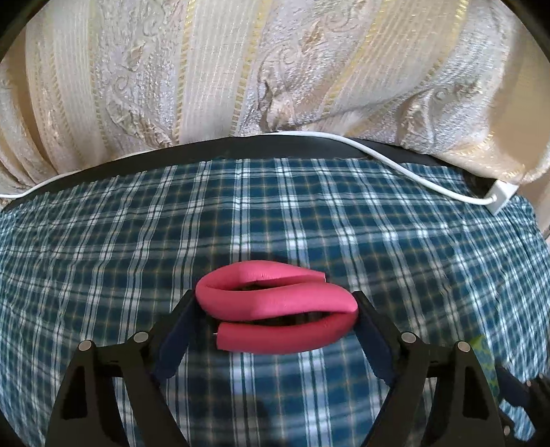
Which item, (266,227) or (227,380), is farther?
(266,227)

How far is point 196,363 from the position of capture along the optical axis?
0.095 metres

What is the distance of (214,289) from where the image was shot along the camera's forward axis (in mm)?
103

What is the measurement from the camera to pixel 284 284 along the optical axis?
0.114 meters

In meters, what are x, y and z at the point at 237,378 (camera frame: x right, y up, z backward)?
(-0.020, -0.082, -0.092)

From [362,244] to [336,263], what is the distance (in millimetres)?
28

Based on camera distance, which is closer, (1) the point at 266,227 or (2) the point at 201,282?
(2) the point at 201,282

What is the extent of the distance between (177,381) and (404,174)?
0.872 ft

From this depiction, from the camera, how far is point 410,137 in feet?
0.666

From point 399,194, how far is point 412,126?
3.34 inches

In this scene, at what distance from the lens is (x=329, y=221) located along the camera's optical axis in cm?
16.4

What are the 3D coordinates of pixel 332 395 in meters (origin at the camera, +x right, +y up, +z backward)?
(0.032, -0.092, -0.086)

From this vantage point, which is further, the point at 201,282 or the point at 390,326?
the point at 201,282

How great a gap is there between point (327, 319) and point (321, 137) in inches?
8.17

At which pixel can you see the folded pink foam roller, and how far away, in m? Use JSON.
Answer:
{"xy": [273, 305], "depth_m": 0.097}

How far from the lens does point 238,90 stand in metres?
0.180

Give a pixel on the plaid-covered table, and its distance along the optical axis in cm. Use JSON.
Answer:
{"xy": [308, 213], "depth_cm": 16.8}

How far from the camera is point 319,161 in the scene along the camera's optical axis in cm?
21.5

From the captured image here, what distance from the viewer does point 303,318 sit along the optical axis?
0.116m
